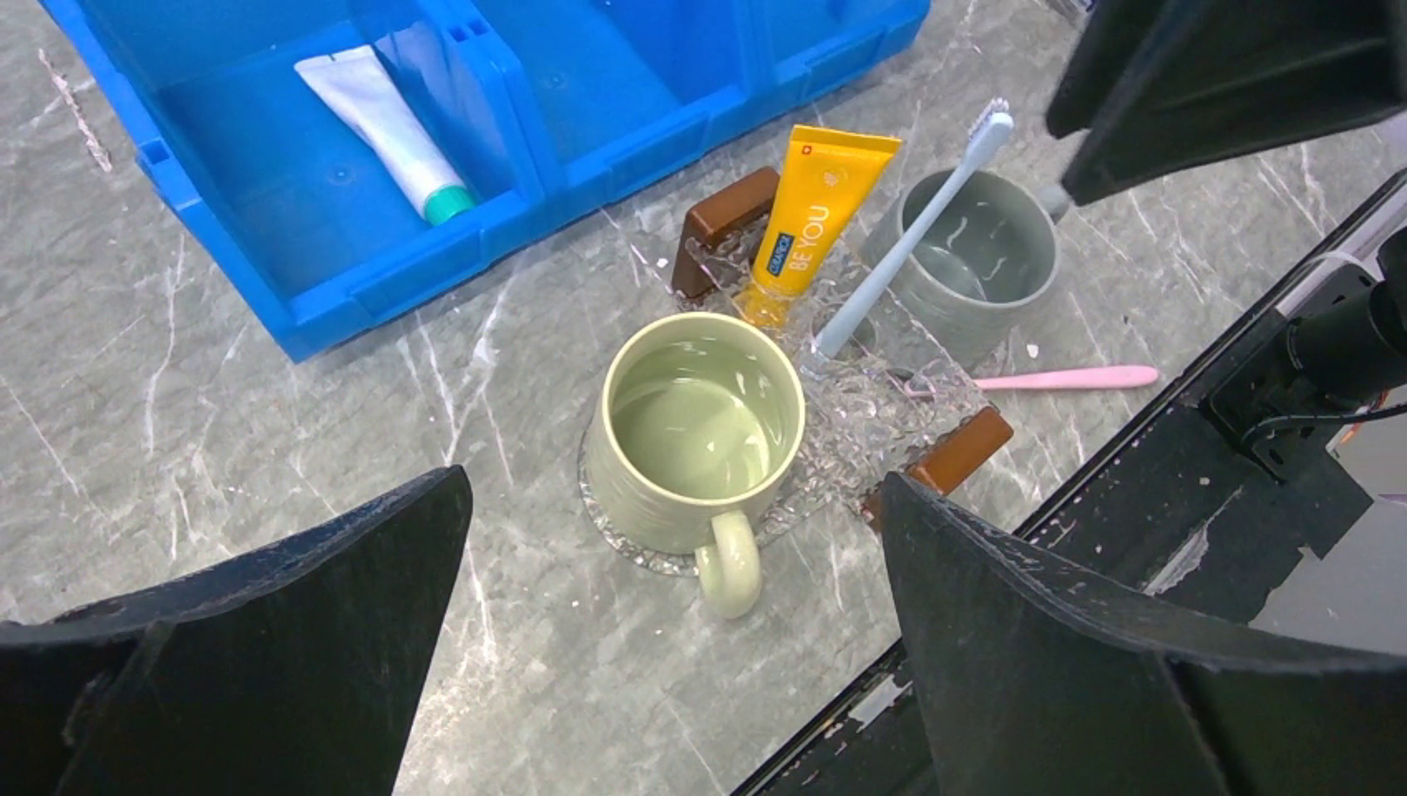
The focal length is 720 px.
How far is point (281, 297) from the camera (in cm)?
33.5
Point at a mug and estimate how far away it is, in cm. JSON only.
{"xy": [701, 407], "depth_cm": 39.6}
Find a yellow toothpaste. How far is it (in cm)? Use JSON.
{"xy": [837, 161], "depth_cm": 30.1}
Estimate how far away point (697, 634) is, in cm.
36.5
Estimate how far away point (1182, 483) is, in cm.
43.8
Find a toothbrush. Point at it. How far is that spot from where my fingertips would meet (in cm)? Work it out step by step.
Where the fingertips would meet: at (672, 486), depth ~ 14.9 cm
Toothbrush: at (989, 133), depth ~ 27.2 cm
Ahead = object depth - fingertip depth = 27.2 - 14.9 = 12.3 cm
Right of the fingertips ~ 11.6 cm
Down from the fingertips ~ -12.0 cm
Distance = sqrt(ahead**2 + right**2 + down**2) = sqrt(12.3**2 + 11.6**2 + (-12.0)**2) = 20.7 cm
